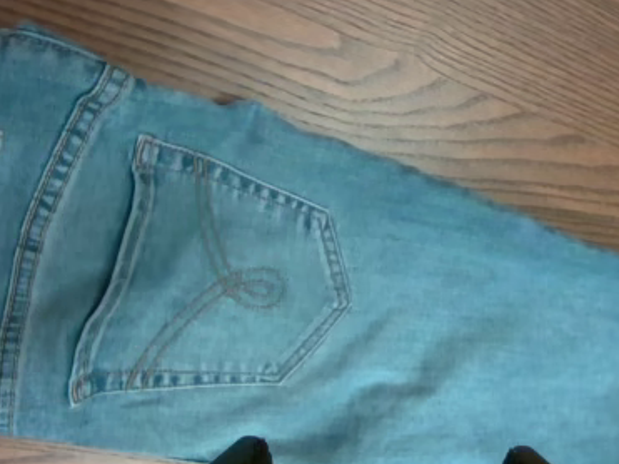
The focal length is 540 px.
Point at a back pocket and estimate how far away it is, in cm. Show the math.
Location: (226, 299)
Opposite edges: (114, 269), (326, 333)
Apparent span = √((326 - 114)² + (333 - 269)²) = 221 px
True span ≈ 12.5 cm
Depth = focal length · true span / apparent span = 540 · 12.5 / 221 = 30.5 cm
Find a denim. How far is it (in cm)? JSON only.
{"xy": [162, 279], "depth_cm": 29.2}
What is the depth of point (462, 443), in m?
0.373
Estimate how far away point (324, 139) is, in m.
0.318
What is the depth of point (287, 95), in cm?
31.6
